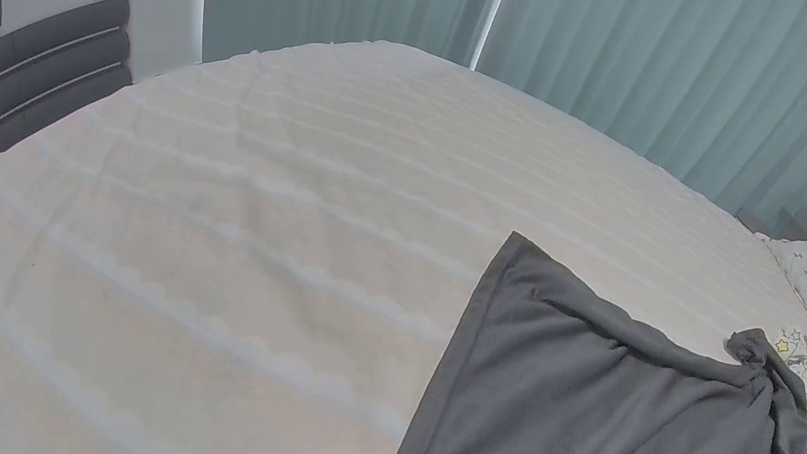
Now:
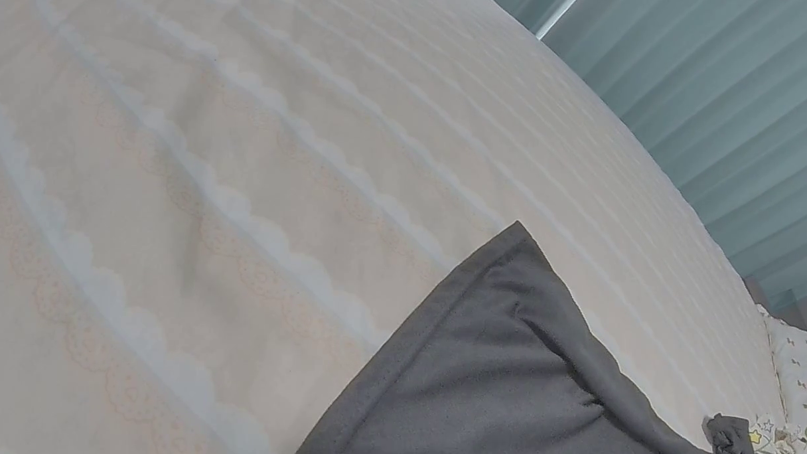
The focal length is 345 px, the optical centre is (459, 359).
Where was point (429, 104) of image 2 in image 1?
[415, 165]
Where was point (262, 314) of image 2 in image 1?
[367, 338]
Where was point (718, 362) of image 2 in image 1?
[726, 293]
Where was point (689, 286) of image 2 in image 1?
[678, 237]
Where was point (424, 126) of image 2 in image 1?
[419, 183]
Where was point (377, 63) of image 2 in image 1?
[365, 145]
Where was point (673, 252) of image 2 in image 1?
[654, 213]
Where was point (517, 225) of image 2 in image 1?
[514, 234]
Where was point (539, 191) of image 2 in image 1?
[522, 203]
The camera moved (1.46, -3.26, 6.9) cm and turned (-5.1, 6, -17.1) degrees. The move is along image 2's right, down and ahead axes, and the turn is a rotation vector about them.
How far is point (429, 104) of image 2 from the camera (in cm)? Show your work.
Same point in image 1: (415, 165)
Lens distortion: too large to triangulate
Depth by eye ≈ 27.6 cm
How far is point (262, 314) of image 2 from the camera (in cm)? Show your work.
Same point in image 1: (367, 338)
Lens distortion: too large to triangulate
Depth by eye ≈ 13.8 cm
